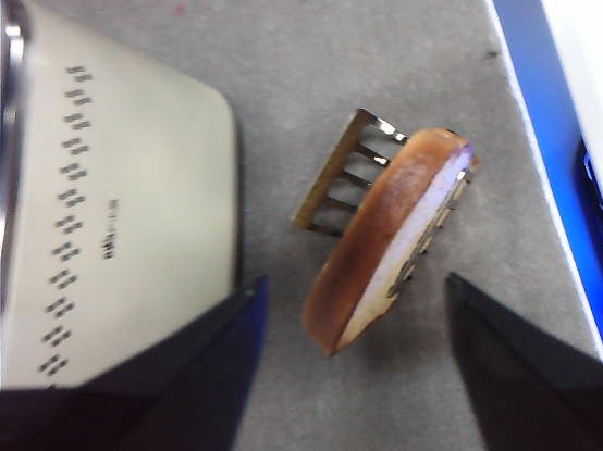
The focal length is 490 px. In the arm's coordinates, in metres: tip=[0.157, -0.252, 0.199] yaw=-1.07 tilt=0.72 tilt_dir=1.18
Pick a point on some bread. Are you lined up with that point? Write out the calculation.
Bread: at (409, 195)
Where the gripper would land if lowered vertically: (519, 292)
Offset right in the picture ≈ -0.010 m
Offset up in the picture ≈ 0.038 m
Picture right, in the arm's axes = (cos(yaw), sin(yaw)) = (cos(-1.07), sin(-1.07)) = (0.480, -0.877)
Picture up, in the arm's axes = (-sin(yaw), cos(yaw)) = (0.877, 0.480)
Move = offset right × picture right + offset up × picture up = -0.010 × (0.480, -0.877) + 0.038 × (0.877, 0.480) = (0.029, 0.027) m
Target = tip + move = (0.157, -0.252) + (0.029, 0.027) = (0.186, -0.225) m
Distance to move = √(0.029² + 0.027²) = 0.040 m
Lined up (within 0.02 m)? 0.040 ≥ 0.02, so no
